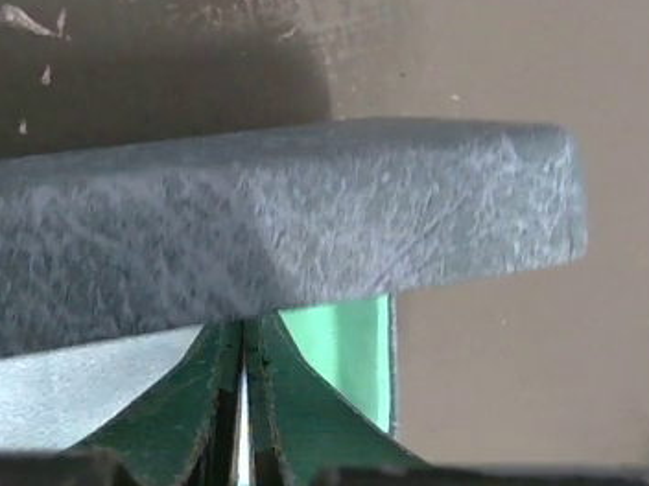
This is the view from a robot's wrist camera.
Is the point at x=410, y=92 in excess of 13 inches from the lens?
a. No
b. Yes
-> a.
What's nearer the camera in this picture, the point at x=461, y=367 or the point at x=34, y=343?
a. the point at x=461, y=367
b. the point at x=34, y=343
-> b.
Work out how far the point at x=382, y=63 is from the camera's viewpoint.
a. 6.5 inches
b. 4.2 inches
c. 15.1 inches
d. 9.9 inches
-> a.
